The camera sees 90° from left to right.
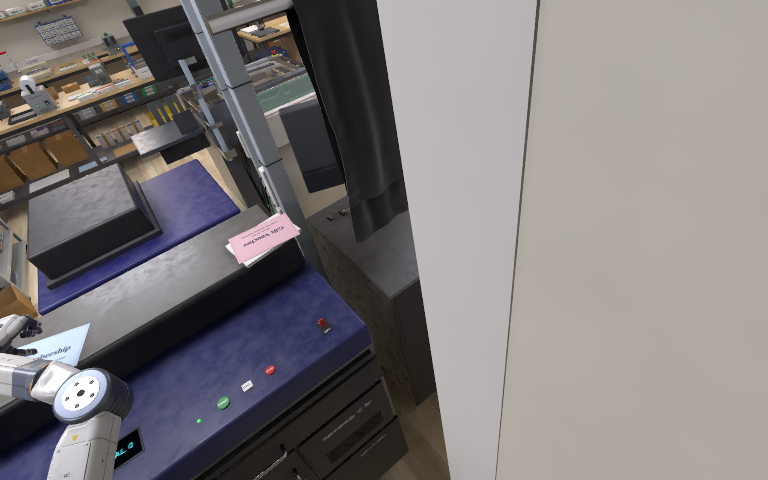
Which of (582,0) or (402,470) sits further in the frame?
(402,470)

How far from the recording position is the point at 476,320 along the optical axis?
37.0cm

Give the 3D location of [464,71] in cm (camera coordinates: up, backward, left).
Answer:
(9.6, -22.0, -4.6)

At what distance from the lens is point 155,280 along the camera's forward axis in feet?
4.056

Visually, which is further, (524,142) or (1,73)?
(1,73)

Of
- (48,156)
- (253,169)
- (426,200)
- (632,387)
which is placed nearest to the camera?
(632,387)

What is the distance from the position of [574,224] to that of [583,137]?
0.052m

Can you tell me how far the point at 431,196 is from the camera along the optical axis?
0.319 metres

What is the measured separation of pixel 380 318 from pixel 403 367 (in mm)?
293

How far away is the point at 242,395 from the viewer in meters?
1.044

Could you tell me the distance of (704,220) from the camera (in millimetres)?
158

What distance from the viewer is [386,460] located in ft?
5.547

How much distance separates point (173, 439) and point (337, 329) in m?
0.493

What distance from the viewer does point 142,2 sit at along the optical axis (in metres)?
5.828

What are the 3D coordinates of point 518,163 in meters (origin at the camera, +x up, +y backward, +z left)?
(0.044, -0.223, -0.077)

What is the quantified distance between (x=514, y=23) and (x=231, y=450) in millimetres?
1198

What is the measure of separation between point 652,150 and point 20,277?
4.477 meters

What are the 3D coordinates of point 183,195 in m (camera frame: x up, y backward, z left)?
(0.232, -2.019, 1.044)

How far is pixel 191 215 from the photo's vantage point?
1867 mm

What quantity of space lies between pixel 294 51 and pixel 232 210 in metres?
4.215

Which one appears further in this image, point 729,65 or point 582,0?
point 582,0

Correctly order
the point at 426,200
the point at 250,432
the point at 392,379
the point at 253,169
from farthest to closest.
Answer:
the point at 253,169 → the point at 392,379 → the point at 250,432 → the point at 426,200

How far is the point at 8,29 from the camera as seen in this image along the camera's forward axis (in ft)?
16.891
